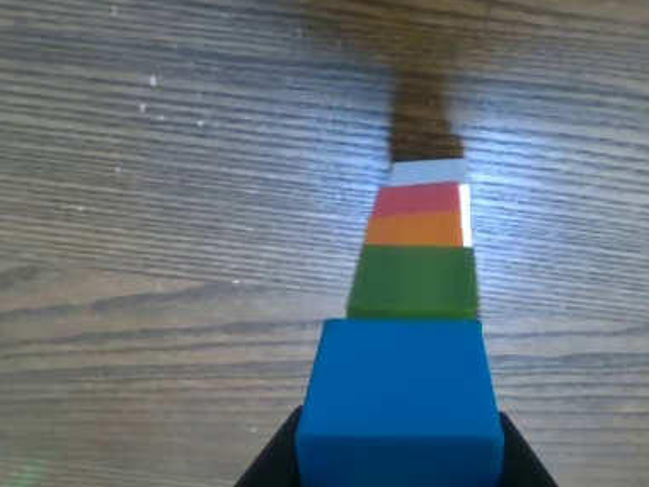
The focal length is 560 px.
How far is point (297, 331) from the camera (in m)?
0.239
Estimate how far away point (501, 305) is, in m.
0.228
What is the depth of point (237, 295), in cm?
23.1
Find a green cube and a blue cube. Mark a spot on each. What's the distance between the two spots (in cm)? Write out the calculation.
Green cube: pixel (414, 281), depth: about 11.2 cm
Blue cube: pixel (399, 438), depth: about 7.3 cm
Offset in the image plane: about 2.0 cm
Depth offset = 11.2 - 7.3 = 3.9 cm
Distance = sqrt(offset in the image plane^2 + depth offset^2) = sqrt(2.0^2 + 3.9^2) = 4.4 cm
